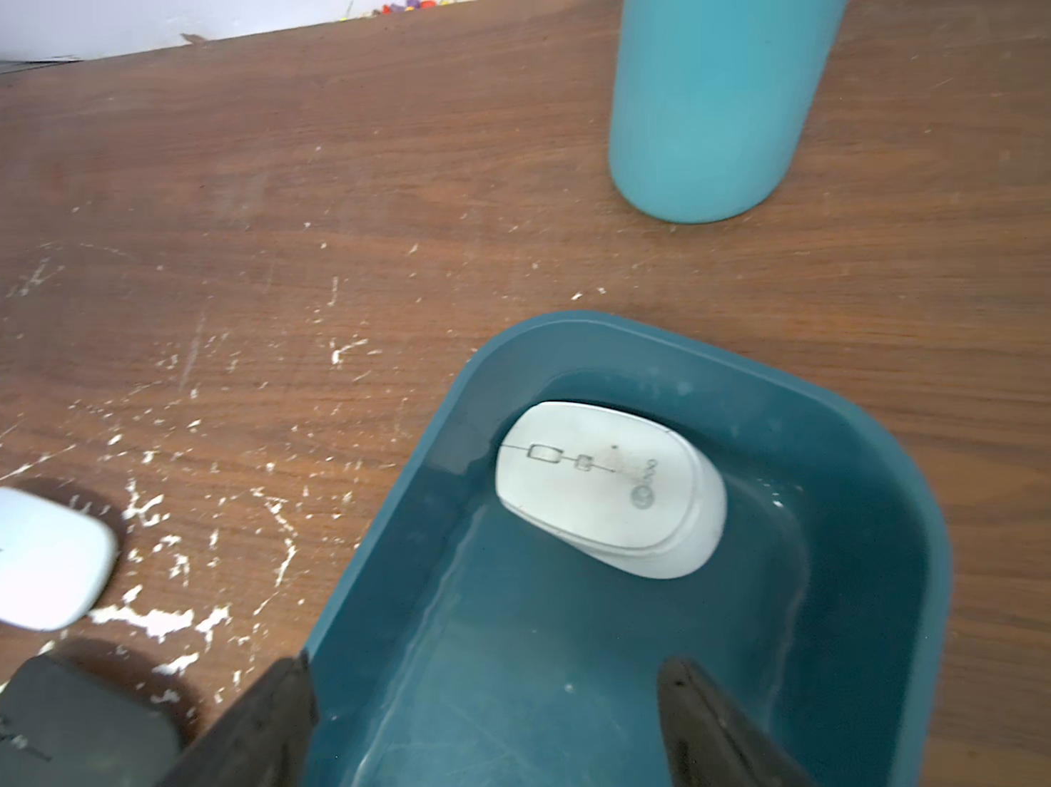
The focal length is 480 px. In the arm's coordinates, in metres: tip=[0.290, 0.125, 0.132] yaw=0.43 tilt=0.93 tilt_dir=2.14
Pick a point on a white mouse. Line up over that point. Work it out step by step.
White mouse: pixel (604, 479)
Where the gripper would land: (533, 680)
Error right in the picture ≈ 0.035 m
Error up in the picture ≈ 0.070 m
Picture right, in the arm's axes = (cos(yaw), sin(yaw)) = (cos(0.43), sin(0.43)) = (0.909, 0.417)
Picture up, in the arm's axes = (-sin(yaw), cos(yaw)) = (-0.417, 0.909)
Move = error right × picture right + error up × picture up = 0.035 × (0.909, 0.417) + 0.070 × (-0.417, 0.909) = (0.003, 0.078) m
Goal = tip + move = (0.290, 0.125) + (0.003, 0.078) = (0.293, 0.203) m
Length of the move = √(0.003² + 0.078²) = 0.078 m
Already lined up (within 0.02 m)? 0.078 ≥ 0.02, so no
